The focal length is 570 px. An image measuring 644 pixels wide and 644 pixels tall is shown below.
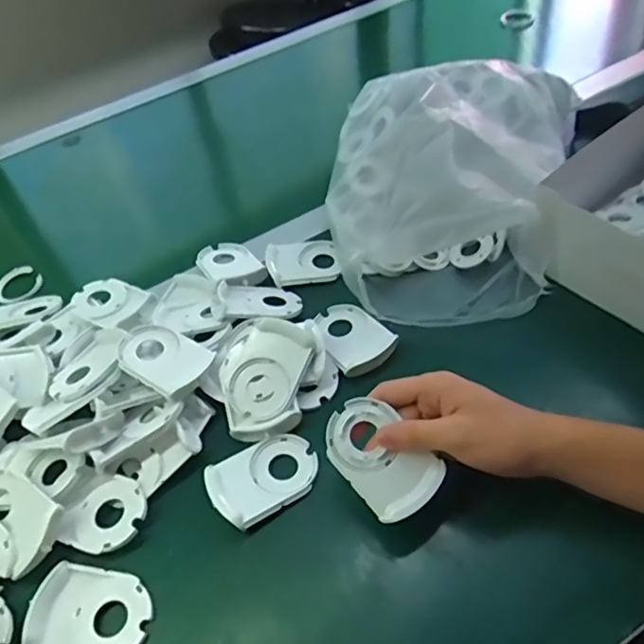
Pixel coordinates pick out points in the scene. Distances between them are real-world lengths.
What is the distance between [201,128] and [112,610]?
88.64 inches

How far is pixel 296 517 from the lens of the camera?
42.4 cm

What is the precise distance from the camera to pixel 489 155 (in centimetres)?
52.3

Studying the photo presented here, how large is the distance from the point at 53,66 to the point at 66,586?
1926 millimetres

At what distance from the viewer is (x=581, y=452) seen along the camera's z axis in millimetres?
367

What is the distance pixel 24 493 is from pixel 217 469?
0.483ft

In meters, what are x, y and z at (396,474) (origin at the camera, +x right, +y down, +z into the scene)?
(0.051, 0.105, 0.393)

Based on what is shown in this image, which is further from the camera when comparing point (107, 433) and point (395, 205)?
point (395, 205)

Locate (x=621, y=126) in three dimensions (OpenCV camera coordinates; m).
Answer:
(0.266, -0.173, 0.506)

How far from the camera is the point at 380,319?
52.8cm

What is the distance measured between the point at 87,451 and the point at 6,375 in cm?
13.5

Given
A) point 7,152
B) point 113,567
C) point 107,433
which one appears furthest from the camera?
point 7,152

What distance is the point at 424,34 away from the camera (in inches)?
76.63

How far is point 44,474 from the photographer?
463mm

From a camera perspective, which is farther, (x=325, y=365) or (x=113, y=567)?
(x=325, y=365)

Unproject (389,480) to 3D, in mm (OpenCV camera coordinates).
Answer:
(46, 109, 392)

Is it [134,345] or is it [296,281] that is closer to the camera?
[134,345]

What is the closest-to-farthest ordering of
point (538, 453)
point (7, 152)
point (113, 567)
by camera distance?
point (538, 453) → point (113, 567) → point (7, 152)

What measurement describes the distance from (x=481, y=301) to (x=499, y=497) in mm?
186

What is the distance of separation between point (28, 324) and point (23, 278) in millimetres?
102

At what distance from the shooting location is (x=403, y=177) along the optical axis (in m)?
0.553

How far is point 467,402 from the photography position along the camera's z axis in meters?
0.383

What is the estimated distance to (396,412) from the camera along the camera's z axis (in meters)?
0.409
